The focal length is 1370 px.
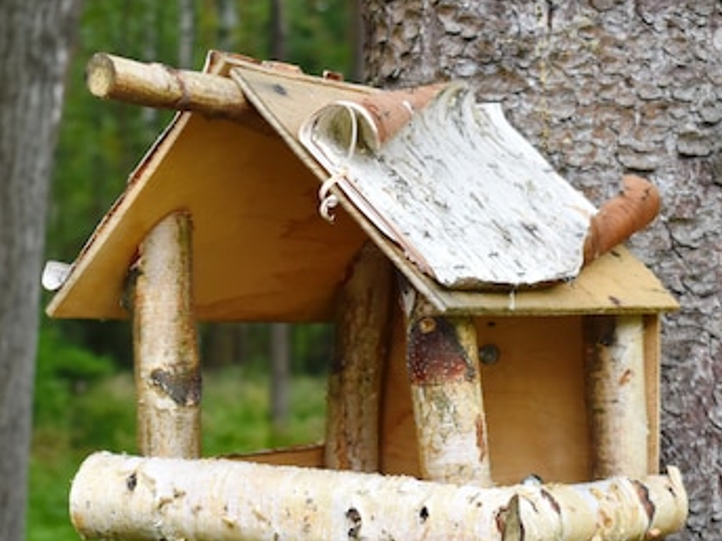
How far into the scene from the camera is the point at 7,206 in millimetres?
4559

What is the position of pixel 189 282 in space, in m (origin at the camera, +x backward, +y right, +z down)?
(-1.87, -0.23, 0.02)

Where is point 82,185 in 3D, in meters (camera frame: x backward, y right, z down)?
(-22.43, -4.56, -1.39)

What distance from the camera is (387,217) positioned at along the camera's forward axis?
5.02 ft

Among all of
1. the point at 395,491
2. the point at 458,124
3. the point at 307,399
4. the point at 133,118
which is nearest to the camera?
the point at 395,491

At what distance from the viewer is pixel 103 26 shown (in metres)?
23.4

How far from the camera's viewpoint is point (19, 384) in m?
4.63

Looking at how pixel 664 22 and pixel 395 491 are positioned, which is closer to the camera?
pixel 395 491

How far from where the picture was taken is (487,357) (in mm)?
1949

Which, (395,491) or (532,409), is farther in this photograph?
(532,409)

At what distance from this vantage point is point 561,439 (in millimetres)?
1929

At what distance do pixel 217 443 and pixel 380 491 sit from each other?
36.5 feet

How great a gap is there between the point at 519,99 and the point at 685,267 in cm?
32

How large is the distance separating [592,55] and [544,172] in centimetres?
20

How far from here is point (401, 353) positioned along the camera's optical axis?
204 centimetres

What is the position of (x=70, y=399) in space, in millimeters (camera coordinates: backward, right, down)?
(-11984, -2557, 1135)

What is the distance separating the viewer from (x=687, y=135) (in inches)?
74.0

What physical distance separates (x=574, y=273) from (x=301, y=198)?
522 mm

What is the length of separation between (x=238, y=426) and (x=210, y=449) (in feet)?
5.81

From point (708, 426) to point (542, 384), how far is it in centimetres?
24

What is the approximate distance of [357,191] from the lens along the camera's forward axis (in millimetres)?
1545

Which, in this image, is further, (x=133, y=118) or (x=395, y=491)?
(x=133, y=118)

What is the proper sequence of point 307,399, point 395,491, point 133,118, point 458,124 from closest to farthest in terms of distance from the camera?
point 395,491, point 458,124, point 307,399, point 133,118
